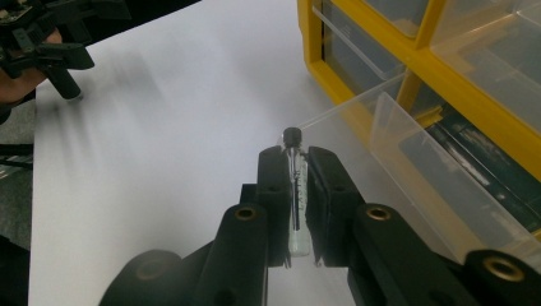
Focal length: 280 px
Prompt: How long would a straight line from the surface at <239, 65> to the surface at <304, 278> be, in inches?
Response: about 10.4 in

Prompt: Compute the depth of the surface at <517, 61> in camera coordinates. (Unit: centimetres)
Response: about 12.1 cm

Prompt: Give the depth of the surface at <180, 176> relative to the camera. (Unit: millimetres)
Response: about 286 mm

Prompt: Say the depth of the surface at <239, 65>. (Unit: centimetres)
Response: about 36.0 cm

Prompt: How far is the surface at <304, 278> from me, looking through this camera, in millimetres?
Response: about 218 mm

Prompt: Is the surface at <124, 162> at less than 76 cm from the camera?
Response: yes

